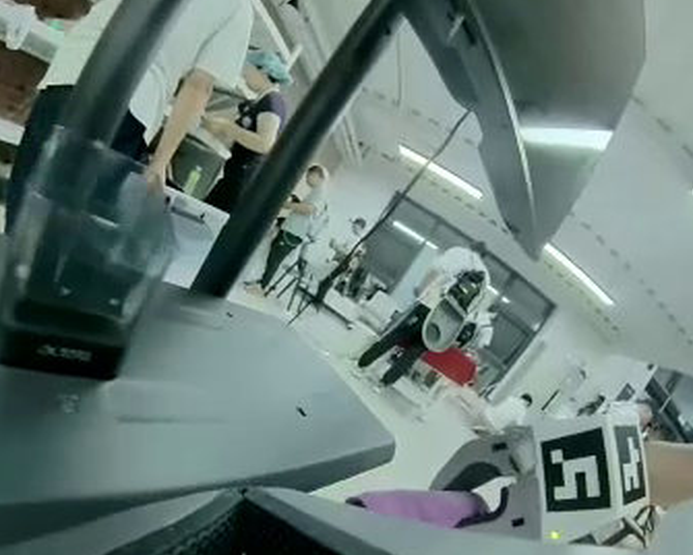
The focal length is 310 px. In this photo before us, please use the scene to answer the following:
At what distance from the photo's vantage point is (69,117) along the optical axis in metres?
0.179

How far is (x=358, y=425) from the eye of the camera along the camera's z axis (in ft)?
0.960

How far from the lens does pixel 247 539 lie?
0.255 feet

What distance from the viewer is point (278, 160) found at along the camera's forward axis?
0.351 metres

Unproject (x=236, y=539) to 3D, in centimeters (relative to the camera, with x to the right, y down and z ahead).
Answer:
(-3.0, 8.5, 7.6)

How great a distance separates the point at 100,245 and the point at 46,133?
83.5 centimetres

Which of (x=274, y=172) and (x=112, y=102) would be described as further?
(x=274, y=172)

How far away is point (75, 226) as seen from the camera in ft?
0.289

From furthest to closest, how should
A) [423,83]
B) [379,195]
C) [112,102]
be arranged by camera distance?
1. [379,195]
2. [423,83]
3. [112,102]

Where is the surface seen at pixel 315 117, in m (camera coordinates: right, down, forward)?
(-0.027, -0.181, 0.350)

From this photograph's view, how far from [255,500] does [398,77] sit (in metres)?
4.055

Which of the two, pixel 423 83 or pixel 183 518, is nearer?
pixel 183 518

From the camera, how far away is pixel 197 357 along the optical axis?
204mm

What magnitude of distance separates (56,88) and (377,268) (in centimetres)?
534.4

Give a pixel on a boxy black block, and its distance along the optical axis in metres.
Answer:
(77, 266), 0.094 metres

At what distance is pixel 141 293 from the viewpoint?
4.64 inches

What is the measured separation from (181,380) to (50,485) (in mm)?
108

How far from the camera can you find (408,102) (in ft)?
12.561
